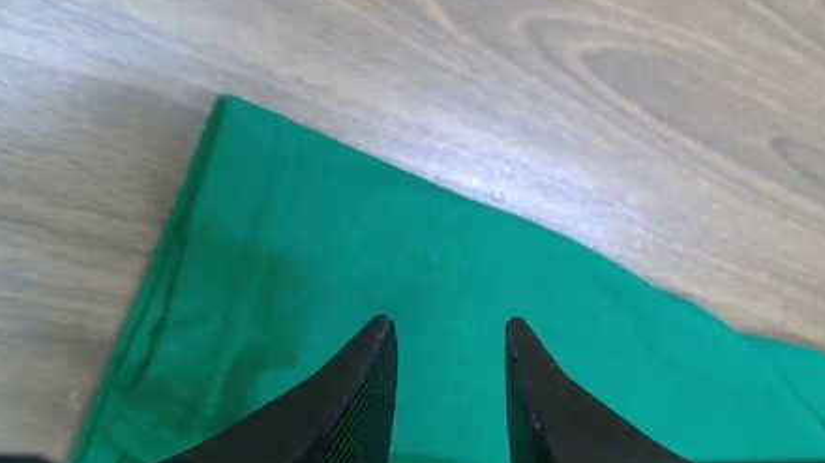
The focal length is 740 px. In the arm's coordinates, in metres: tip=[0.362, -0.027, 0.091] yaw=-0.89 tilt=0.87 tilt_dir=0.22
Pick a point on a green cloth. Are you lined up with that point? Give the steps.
Green cloth: at (299, 238)
Spot straight below the gripper: (339, 278)
Offset right in the picture ≈ -0.011 m
Offset up in the picture ≈ 0.012 m
Picture right, in the arm's axes = (cos(yaw), sin(yaw)) = (cos(-0.89), sin(-0.89)) = (0.629, -0.777)
Picture up, in the arm's axes = (-sin(yaw), cos(yaw)) = (0.777, 0.629)
Move = offset right · picture right + offset up · picture up = -0.011 · (0.629, -0.777) + 0.012 · (0.777, 0.629) = (0.002, 0.016) m
New position = tip + move = (0.362, -0.027) + (0.002, 0.016) = (0.364, -0.011) m
Distance to move = √(0.002² + 0.016²) = 0.016 m
Lined up (within 0.02 m)? 0.016 < 0.02, so yes
